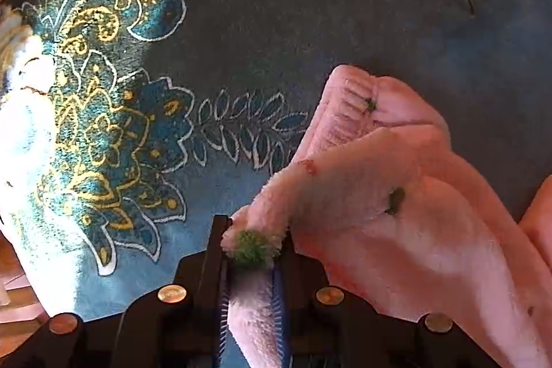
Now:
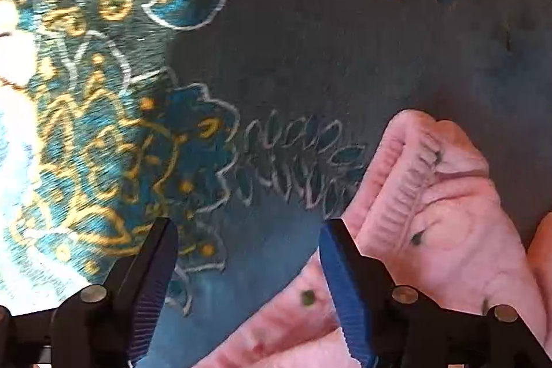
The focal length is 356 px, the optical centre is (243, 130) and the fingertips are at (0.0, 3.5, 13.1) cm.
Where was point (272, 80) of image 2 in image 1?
[221, 68]
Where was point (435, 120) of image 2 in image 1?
[371, 75]
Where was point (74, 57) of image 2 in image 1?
[80, 69]
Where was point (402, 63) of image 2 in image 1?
[343, 40]
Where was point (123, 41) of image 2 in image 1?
[113, 54]
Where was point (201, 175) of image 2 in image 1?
[165, 144]
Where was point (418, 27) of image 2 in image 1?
[360, 7]
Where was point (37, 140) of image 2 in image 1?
[54, 127]
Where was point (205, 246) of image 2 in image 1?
[169, 201]
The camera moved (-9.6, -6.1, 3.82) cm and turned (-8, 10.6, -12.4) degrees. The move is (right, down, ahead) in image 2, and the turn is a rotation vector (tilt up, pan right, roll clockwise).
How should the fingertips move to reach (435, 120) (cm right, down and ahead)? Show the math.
Same point in image 1: (371, 75)
Lens distortion: too large to triangulate
Estimated depth ≈ 24.2 cm
Right of the camera ≈ 14.6 cm
Down from the camera ≈ -0.8 cm
Offset = (right, down, depth) - fingertips = (14.6, -0.8, 24.2) - (0.0, 3.5, 13.1) = (14.6, -4.3, 11.1) cm
Would the fingertips close on that exact spot? no
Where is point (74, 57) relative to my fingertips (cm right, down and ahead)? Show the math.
Same point in image 1: (80, 69)
Lens distortion: too large to triangulate
Estimated depth ≈ 20.4 cm
Right of the camera ≈ -10.7 cm
Down from the camera ≈ -4.6 cm
Offset = (right, down, depth) - fingertips = (-10.7, -4.6, 20.4) - (0.0, 3.5, 13.1) = (-10.7, -8.1, 7.3) cm
Would the fingertips close on that exact spot? no
